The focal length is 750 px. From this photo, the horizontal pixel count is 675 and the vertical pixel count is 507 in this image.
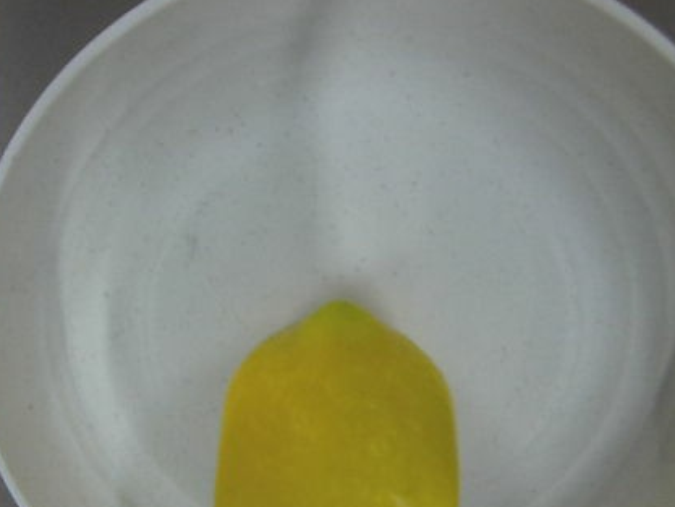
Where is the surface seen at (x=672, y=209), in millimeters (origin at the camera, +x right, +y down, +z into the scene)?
(80, -10, 188)

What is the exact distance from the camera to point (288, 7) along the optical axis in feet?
0.561

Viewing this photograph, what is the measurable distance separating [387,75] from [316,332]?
6.4cm

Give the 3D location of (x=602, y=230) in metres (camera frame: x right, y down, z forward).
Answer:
(0.066, -0.006, 0.195)

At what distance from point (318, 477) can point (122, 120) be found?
3.75 inches

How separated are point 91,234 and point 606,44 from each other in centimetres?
13.0

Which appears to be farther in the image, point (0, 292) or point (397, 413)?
point (0, 292)

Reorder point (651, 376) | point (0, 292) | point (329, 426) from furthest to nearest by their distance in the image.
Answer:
point (651, 376), point (0, 292), point (329, 426)

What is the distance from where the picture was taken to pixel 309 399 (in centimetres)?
15.7

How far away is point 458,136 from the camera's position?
0.189 meters

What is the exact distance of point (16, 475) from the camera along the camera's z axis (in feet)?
0.624

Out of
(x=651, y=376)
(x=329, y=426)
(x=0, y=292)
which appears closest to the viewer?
(x=329, y=426)

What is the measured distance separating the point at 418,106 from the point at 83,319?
0.104m

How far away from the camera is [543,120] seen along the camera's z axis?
186 millimetres

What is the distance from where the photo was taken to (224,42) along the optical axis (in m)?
0.175

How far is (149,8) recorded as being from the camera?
0.158 meters

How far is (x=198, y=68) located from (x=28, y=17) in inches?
1.84

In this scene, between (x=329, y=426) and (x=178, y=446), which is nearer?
(x=329, y=426)

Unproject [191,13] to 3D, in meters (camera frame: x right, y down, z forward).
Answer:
(-0.032, -0.053, 0.165)

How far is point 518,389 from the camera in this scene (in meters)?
0.209

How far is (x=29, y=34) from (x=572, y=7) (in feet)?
0.419

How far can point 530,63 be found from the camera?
179 mm

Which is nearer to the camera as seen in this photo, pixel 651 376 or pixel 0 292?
pixel 0 292
